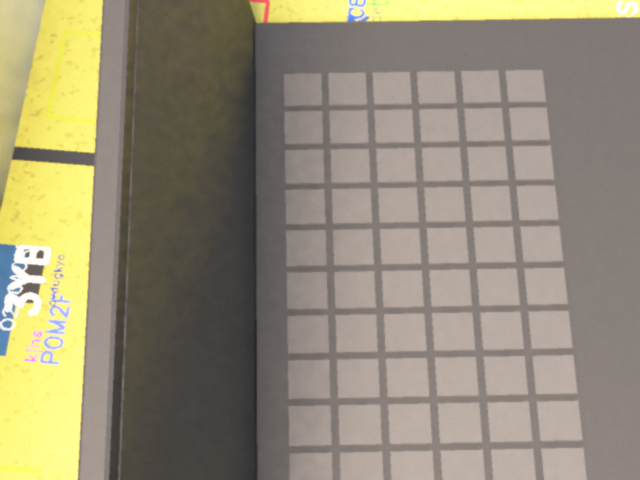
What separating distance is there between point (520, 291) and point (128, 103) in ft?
0.768

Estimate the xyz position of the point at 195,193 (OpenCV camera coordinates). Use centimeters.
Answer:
(-4.1, -1.5, 50.5)

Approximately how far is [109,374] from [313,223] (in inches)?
9.72

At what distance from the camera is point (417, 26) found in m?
0.669

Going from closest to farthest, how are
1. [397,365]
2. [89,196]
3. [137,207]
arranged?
[137,207]
[397,365]
[89,196]

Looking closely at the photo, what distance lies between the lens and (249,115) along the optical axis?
62.8 cm

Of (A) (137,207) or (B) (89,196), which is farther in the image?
(B) (89,196)

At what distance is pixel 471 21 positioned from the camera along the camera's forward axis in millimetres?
671

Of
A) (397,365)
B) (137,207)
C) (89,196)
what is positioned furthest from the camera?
(89,196)

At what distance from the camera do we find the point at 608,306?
0.607 metres

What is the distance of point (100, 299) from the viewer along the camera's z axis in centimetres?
39.4

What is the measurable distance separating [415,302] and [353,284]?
2.6 cm

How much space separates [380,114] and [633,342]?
143mm

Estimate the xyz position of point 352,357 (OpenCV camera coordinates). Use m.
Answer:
(0.013, 0.046, 0.596)

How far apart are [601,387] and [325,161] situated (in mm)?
146

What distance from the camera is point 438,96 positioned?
2.137ft

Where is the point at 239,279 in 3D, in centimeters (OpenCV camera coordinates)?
(-3.0, 1.5, 57.1)

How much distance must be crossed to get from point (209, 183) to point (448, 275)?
12.6 centimetres

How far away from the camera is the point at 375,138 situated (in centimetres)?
64.3

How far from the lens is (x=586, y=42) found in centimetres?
66.6

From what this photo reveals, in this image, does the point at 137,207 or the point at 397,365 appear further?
the point at 397,365

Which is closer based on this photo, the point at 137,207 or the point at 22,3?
the point at 137,207

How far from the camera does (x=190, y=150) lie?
50.3 centimetres
